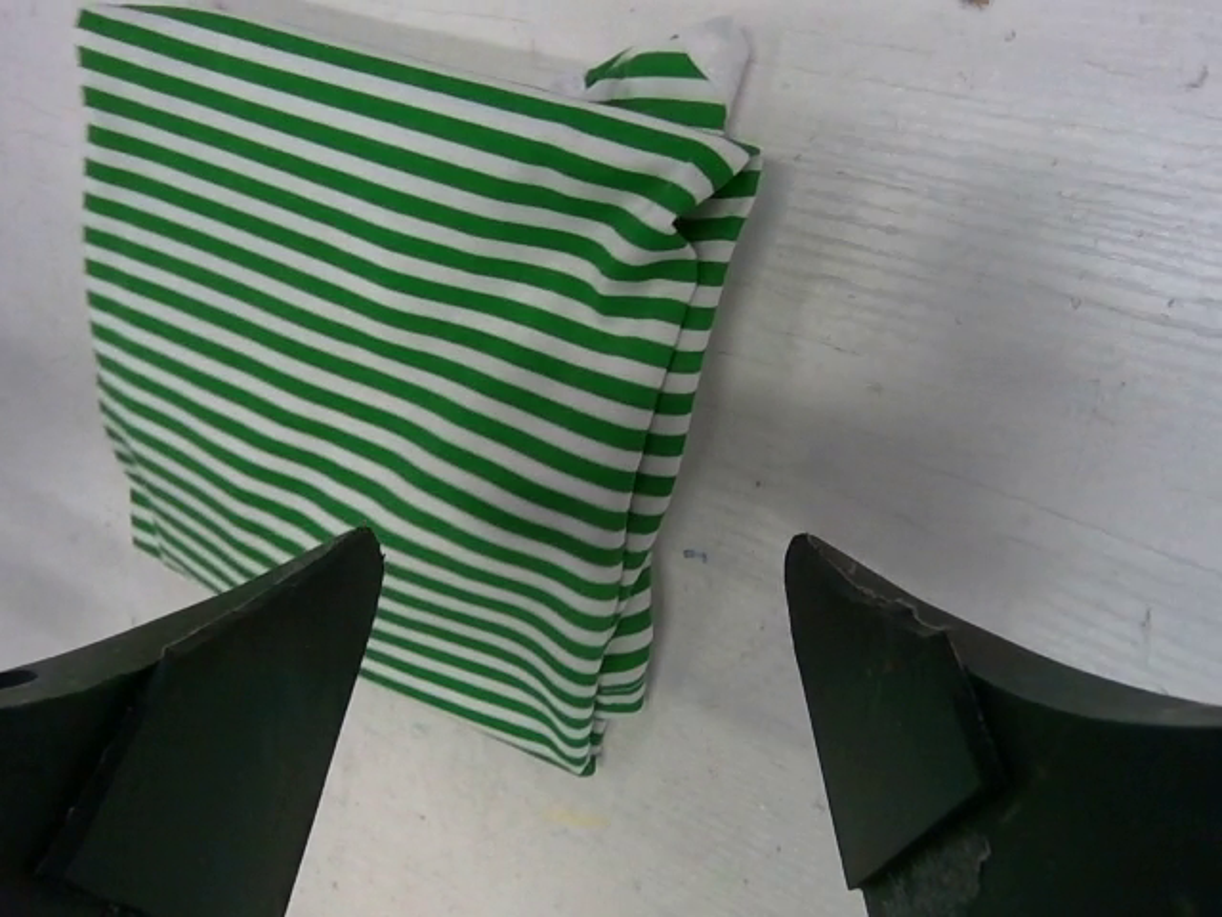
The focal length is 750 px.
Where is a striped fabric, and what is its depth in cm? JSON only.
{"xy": [405, 297], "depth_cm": 19.9}
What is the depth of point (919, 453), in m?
0.172
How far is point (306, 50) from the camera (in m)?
0.195
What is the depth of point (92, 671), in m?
0.078
